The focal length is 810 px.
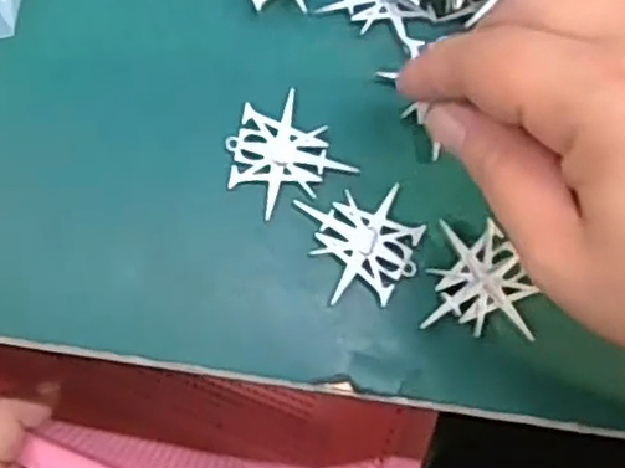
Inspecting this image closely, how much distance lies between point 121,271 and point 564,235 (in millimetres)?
129

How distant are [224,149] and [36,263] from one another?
0.230 ft

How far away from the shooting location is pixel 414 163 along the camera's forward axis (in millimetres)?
270

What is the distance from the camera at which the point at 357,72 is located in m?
0.27

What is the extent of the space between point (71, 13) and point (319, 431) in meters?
0.25

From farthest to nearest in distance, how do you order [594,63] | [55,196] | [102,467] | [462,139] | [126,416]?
[126,416]
[102,467]
[55,196]
[462,139]
[594,63]

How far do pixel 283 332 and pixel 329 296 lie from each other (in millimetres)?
18

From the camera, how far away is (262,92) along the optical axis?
10.38 inches

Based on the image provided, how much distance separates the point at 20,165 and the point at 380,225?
0.12m

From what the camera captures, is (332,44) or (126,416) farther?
(126,416)

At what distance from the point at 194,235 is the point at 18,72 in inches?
3.09

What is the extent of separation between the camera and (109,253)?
0.819 feet

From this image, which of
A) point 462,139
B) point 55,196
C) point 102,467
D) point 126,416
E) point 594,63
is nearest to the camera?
point 594,63

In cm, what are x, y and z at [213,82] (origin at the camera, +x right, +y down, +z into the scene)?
(-3.3, -5.0, 26.2)

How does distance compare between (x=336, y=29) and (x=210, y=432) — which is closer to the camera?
(x=336, y=29)

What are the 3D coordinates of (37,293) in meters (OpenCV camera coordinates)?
(-0.085, 0.019, 0.243)

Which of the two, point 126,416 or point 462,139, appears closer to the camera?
point 462,139

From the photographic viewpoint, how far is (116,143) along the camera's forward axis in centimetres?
25.4

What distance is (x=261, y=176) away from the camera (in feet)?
0.85

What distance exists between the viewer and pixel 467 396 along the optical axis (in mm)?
262

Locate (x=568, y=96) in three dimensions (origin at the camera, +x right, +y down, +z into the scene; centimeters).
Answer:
(5.5, -3.1, 18.6)

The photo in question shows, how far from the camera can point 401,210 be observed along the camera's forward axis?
26.6 centimetres

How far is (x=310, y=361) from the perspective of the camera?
0.834 ft
